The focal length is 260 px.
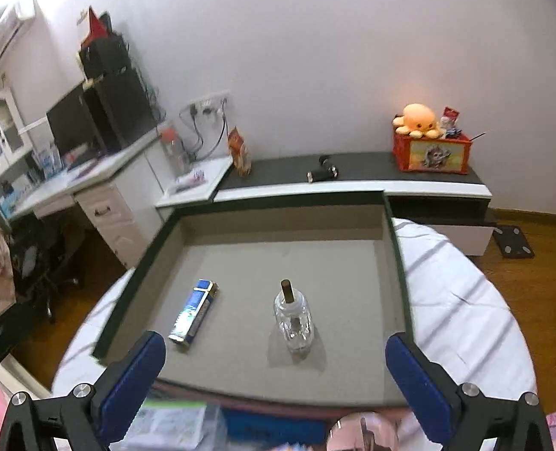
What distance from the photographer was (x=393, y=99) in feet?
3.360

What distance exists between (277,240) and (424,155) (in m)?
0.915

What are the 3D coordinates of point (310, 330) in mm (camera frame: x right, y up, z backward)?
(29, -92, -217)

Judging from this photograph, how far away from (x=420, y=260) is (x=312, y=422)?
0.680ft

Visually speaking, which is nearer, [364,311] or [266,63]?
[364,311]

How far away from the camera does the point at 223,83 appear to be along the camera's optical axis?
111.1 cm

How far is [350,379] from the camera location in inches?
7.28

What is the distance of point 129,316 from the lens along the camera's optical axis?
243mm

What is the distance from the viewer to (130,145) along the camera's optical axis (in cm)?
104.0

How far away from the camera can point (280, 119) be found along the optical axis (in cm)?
119.7

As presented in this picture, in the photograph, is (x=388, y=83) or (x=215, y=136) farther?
(x=215, y=136)

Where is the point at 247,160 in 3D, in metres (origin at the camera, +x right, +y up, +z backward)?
(-0.143, 0.311, -1.217)

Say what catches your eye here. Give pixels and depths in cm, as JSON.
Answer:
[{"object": "round table", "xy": [463, 309], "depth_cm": 20.6}, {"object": "blue-and-gold box", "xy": [193, 316], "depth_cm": 24.9}]

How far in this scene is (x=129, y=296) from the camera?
25.2cm

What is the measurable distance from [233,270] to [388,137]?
1125mm

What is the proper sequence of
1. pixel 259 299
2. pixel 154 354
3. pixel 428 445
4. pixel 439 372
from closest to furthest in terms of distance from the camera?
pixel 439 372
pixel 154 354
pixel 428 445
pixel 259 299

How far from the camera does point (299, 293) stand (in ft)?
0.662

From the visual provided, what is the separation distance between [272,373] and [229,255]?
0.170m
